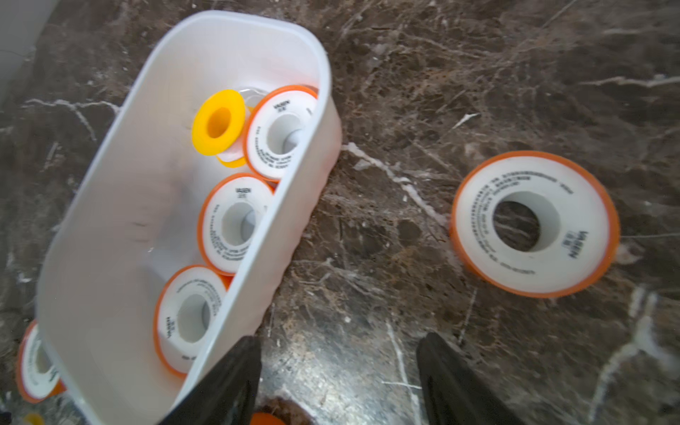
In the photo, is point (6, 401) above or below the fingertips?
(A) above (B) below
B
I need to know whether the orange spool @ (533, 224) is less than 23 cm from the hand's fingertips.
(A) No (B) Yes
B
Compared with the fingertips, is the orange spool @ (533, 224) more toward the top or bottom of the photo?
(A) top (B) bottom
A
